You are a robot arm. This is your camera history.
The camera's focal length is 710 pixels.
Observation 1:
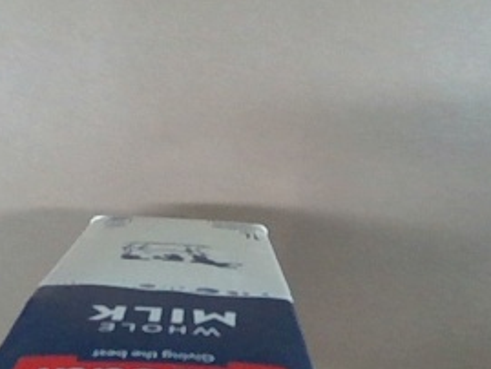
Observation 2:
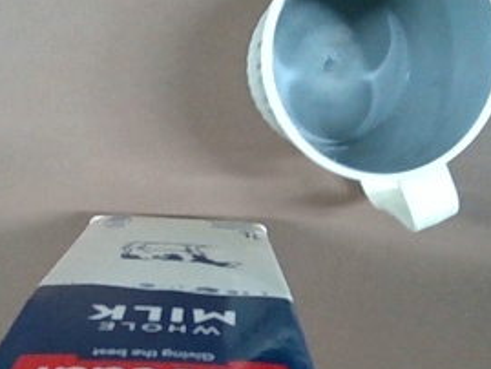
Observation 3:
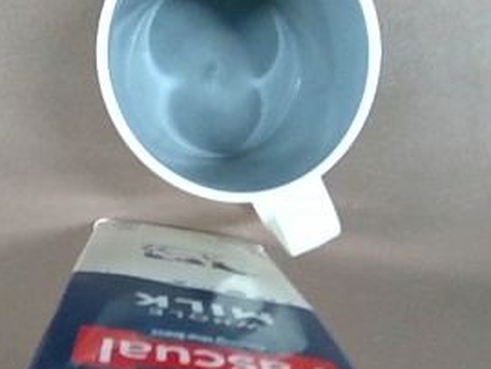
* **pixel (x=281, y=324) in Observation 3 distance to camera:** 18.1 cm
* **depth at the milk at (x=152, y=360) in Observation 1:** 14.9 cm
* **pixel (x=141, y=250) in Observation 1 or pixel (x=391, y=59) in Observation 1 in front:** Pixel (x=141, y=250) in Observation 1
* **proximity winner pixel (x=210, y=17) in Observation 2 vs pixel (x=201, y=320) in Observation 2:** Pixel (x=201, y=320) in Observation 2
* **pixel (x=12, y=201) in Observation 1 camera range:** 35.8 cm
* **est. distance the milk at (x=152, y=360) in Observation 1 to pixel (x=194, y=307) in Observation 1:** 3.6 cm
